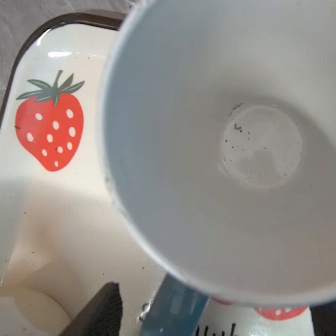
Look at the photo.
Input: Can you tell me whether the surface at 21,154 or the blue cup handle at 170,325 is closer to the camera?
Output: The blue cup handle at 170,325.
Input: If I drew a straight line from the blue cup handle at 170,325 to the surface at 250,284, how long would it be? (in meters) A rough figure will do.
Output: ~0.03 meters.
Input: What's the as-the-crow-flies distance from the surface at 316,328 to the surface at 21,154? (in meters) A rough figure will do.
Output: ~0.20 meters.
